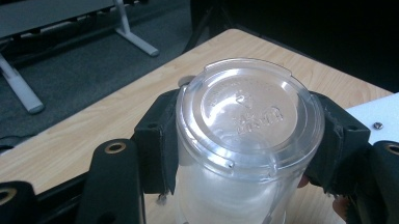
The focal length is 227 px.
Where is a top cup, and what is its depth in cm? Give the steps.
Location: (249, 131)
Edges: (177, 139), (317, 144)
Size in pixels = sqrt((317 - 177)^2 + (144 - 139)^2) = 140 px
Physical size ≈ 4.8 cm
Depth = focal length * physical size / size in pixels = 227 * 4.8 / 140 = 7.8 cm
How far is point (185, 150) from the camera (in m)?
0.079
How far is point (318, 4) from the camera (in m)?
0.946
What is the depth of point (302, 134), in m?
0.077
